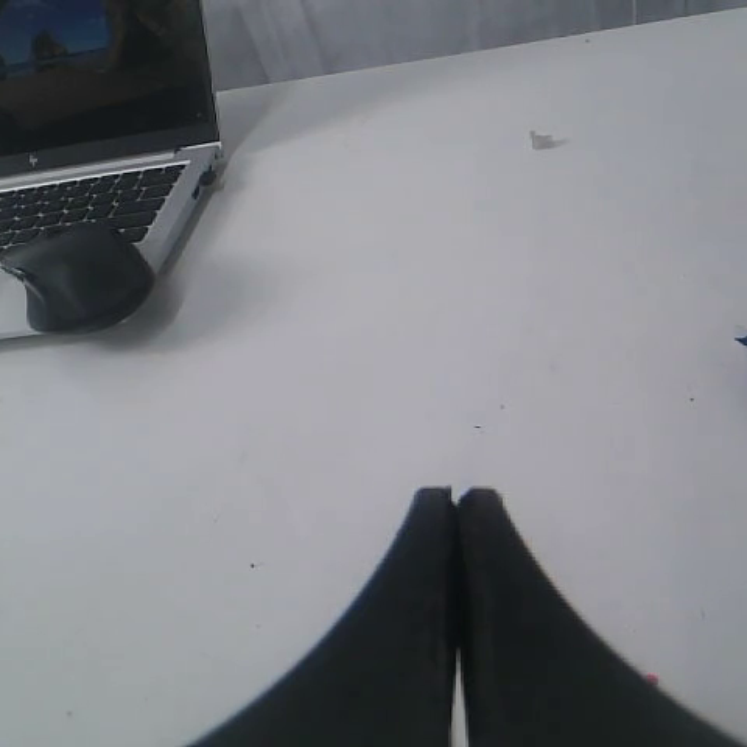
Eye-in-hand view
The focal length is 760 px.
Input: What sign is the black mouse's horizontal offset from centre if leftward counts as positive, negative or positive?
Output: positive
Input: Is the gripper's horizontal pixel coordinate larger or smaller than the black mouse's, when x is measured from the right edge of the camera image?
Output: smaller
